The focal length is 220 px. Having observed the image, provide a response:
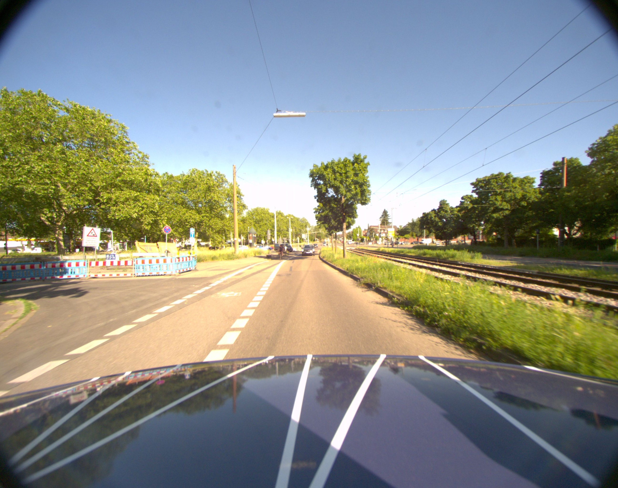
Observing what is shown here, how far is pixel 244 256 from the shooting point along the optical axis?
25968 millimetres

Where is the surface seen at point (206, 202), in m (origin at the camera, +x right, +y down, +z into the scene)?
(-20.27, -8.58, 42.52)

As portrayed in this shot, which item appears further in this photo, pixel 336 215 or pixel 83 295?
pixel 336 215

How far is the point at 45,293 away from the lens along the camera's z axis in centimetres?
910

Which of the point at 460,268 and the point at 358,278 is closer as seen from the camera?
the point at 358,278

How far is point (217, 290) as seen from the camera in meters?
8.51

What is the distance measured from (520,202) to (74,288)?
1793 inches

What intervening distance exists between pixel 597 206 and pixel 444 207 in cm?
3511

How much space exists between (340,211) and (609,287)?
1627 centimetres

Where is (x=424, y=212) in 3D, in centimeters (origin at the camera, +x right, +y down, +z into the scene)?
(3003, -875, 5683)

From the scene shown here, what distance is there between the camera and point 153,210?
2703cm

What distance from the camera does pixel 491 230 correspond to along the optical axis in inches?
1910

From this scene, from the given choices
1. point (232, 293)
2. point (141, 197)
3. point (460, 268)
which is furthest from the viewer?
point (141, 197)

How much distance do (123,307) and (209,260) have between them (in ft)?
49.9

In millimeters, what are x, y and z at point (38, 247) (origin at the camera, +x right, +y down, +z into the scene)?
(-100120, 480, 79887)

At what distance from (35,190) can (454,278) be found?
92.1 ft

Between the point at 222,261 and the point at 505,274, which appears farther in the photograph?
the point at 222,261

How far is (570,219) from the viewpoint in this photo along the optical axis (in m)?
22.2

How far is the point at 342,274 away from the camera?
11.5 meters

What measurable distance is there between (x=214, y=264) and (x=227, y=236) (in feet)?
100

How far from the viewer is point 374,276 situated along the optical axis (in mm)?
7813

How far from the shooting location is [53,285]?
1117 cm

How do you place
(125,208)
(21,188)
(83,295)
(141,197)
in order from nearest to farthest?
(83,295) → (21,188) → (125,208) → (141,197)
